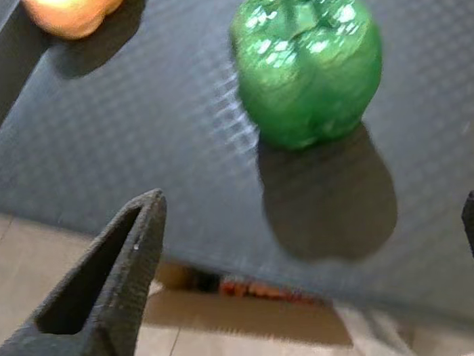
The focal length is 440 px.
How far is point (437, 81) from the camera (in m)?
0.263
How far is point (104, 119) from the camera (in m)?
0.277
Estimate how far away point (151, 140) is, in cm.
26.5
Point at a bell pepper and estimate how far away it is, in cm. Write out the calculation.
Position in the image: (304, 29)
Opposite edges: (238, 77), (380, 38)
Span in the image = √((380 - 238)² + (77 - 38)²) = 147 px
True span ≈ 6.7 cm
Distance = focal length × true span / span in the image = 440 × 6.7 / 147 = 20.1 cm
